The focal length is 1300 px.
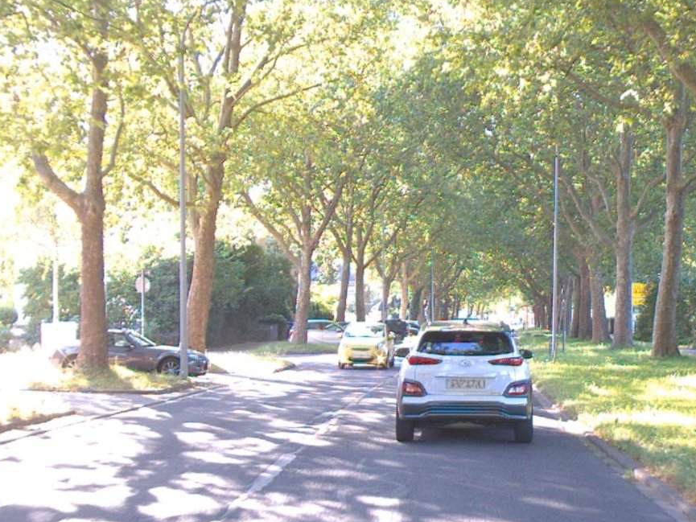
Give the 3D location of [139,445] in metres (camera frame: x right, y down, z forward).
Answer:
(-2.56, 2.18, 16.27)

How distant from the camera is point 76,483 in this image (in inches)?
490

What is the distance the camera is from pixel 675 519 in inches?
395

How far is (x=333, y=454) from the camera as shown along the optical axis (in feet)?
50.0

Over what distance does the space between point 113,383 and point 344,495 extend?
57.4 ft

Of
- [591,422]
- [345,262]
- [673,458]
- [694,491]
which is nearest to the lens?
[694,491]

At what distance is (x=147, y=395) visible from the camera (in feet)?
89.0

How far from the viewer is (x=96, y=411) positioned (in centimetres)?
2223

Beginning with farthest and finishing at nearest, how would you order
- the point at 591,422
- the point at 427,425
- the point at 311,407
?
the point at 311,407 → the point at 591,422 → the point at 427,425

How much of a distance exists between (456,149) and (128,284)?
17612 mm

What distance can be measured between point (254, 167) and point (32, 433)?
100 feet

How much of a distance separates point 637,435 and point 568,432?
299cm

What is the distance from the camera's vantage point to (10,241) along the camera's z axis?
50.1 meters

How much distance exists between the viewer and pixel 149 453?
15.5 meters

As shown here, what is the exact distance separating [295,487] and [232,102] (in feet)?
99.3

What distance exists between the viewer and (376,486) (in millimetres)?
12210

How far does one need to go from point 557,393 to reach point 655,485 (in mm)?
13104

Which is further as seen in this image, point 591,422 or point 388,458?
point 591,422

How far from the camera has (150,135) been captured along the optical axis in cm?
4019

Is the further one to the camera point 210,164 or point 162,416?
point 210,164

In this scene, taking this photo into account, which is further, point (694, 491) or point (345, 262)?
point (345, 262)

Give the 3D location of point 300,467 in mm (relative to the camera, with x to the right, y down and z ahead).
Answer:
(-501, 2081, 13759)

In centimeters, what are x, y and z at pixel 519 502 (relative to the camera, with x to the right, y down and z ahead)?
(148, 199, 1110)
